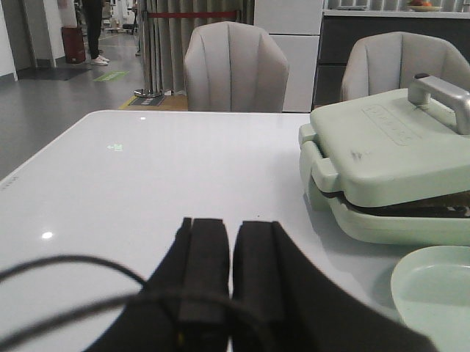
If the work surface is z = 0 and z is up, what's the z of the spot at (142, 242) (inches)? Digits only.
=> 0.0
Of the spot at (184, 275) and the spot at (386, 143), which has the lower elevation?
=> spot at (386, 143)
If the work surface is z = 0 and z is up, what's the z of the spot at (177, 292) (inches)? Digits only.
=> 7.9
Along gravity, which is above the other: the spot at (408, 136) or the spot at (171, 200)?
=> spot at (408, 136)
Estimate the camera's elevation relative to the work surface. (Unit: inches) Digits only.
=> 10.2
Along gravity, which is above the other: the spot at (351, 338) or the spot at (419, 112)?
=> spot at (351, 338)
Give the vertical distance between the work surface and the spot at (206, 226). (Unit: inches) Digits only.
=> 7.7
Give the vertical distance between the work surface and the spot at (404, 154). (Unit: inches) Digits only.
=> 4.5
